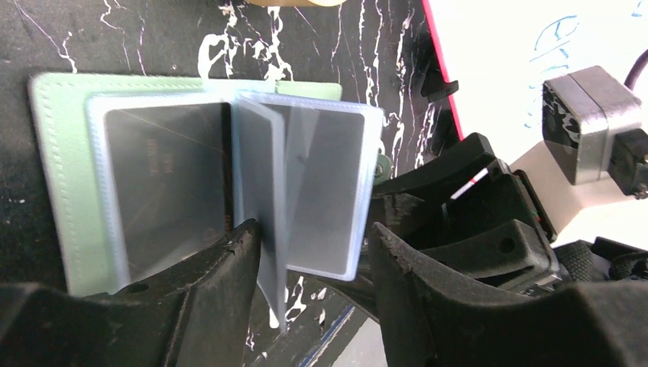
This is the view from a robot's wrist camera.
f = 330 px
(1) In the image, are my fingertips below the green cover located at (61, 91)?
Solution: Yes.
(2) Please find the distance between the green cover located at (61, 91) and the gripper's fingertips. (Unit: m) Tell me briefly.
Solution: Approximately 0.104m.
